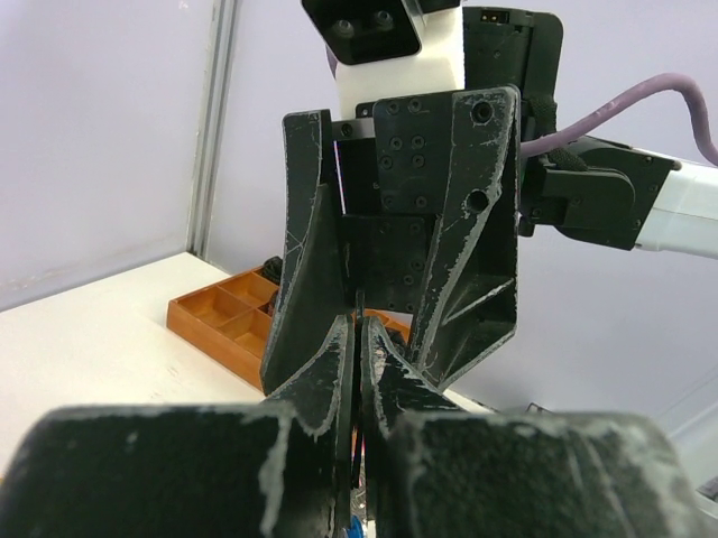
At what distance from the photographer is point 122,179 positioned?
0.722 metres

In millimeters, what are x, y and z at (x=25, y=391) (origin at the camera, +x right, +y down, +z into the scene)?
(-393, 142, 499)

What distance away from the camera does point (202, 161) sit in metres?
0.853

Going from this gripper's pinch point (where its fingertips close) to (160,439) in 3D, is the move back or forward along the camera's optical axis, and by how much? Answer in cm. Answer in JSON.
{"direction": "back", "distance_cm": 11.7}

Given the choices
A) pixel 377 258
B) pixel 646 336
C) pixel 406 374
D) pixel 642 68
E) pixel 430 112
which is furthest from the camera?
pixel 646 336

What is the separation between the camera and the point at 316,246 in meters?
0.181

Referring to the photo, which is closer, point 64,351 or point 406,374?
point 406,374

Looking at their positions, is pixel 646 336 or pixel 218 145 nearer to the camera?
pixel 646 336

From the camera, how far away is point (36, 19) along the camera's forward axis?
20.62 inches

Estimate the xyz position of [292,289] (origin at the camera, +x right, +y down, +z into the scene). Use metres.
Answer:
(-0.029, 0.008, 0.170)

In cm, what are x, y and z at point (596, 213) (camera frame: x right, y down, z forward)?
(12.6, -3.0, 23.8)

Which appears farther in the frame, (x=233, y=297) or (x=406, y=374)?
(x=233, y=297)

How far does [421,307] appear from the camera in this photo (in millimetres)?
148

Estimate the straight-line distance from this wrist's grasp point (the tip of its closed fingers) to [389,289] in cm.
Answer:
6.3

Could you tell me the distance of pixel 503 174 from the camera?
0.166m

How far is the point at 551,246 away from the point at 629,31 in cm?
29.7

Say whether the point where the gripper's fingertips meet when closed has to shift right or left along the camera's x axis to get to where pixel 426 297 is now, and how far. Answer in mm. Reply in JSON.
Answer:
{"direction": "right", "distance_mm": 23}

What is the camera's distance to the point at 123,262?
786 mm

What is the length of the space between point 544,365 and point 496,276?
2.010ft

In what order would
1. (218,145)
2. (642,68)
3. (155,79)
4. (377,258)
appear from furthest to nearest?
(218,145) → (155,79) → (642,68) → (377,258)

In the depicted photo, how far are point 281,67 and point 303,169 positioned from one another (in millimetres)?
658

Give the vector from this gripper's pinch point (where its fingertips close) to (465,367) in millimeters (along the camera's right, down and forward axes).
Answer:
(41, 19, 20)

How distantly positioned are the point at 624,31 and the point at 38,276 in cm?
89.6

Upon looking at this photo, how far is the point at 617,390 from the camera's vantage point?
2.249ft

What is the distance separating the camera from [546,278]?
0.681 meters

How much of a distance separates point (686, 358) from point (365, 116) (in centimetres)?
67.4

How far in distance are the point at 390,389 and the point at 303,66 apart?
2.490ft
